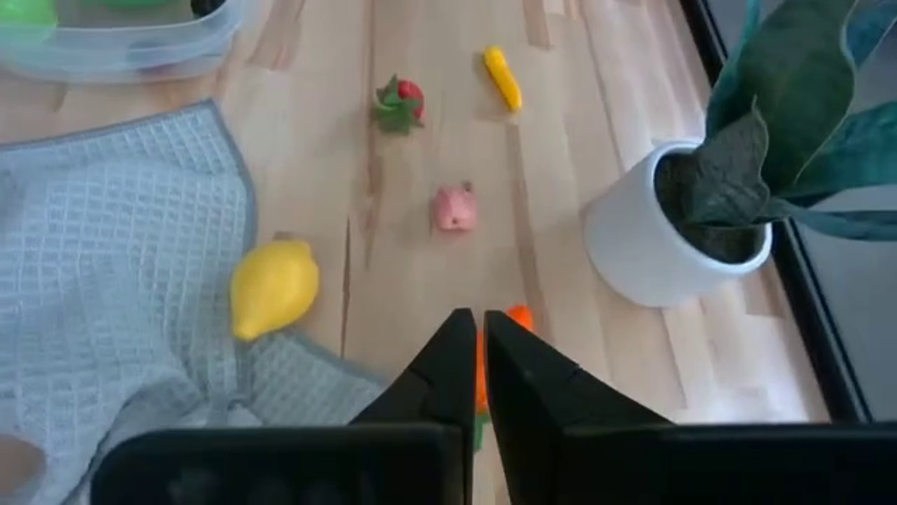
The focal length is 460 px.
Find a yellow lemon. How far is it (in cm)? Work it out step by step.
Location: (275, 281)
Edges: (232, 303), (317, 268)
Apparent size = sqrt((317 - 232)^2 + (303 - 268)^2) = 92 px
True size: about 4.5 cm
Distance from the camera = focal length * true size / apparent size = 460 * 4.5 / 92 = 22.5 cm
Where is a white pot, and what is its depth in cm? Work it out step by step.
Location: (652, 267)
Edges: (622, 179), (715, 285)
Apparent size = sqrt((715 - 622)^2 + (285 - 179)^2) = 141 px
True size: about 9.0 cm
Distance from the camera = focal length * true size / apparent size = 460 * 9.0 / 141 = 29.4 cm
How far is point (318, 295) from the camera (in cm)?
27.1
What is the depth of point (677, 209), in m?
0.291
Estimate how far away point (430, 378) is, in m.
0.072
